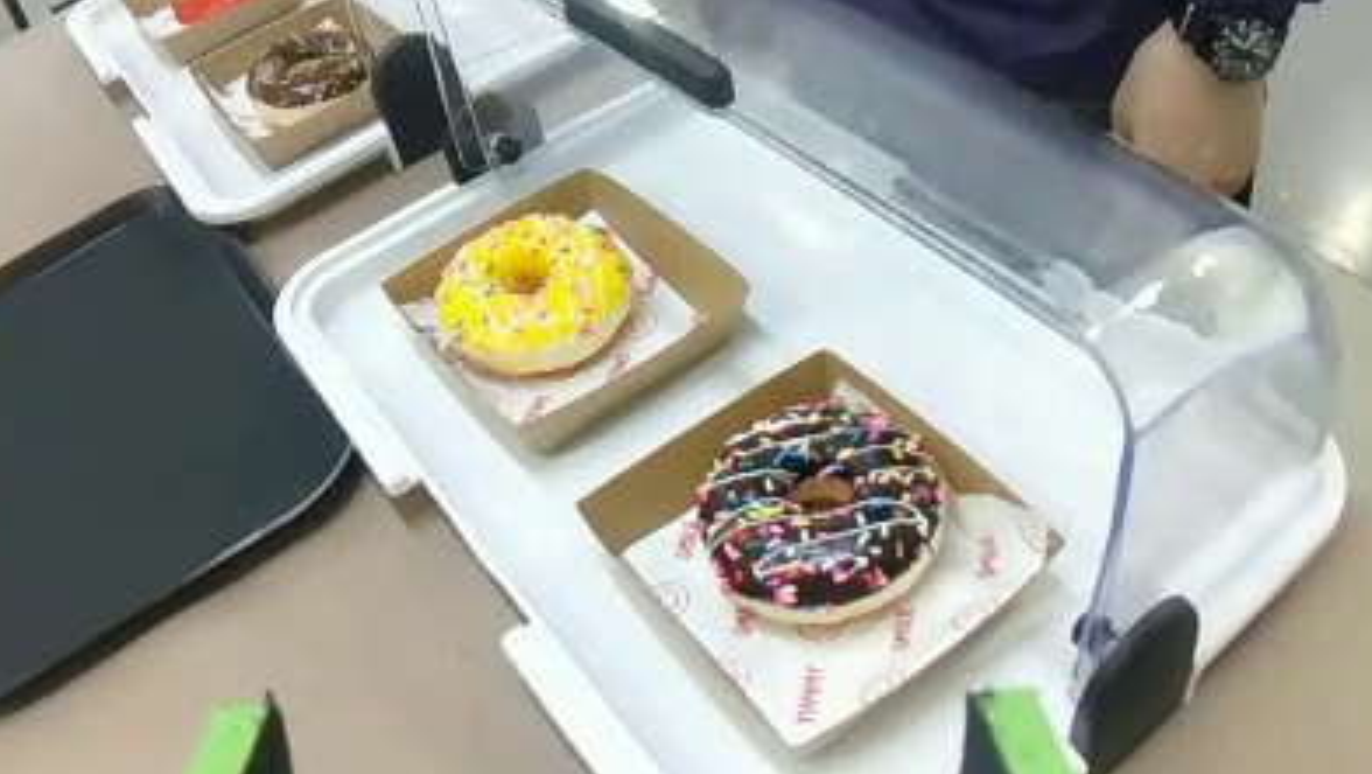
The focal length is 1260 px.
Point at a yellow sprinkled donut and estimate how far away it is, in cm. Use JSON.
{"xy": [540, 288], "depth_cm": 59.3}
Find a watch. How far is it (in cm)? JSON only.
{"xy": [1240, 40], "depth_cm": 60.1}
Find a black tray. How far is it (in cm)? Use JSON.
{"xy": [96, 425], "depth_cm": 64.8}
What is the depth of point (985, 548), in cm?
44.9
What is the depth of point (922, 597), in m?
0.444
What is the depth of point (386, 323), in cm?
63.4
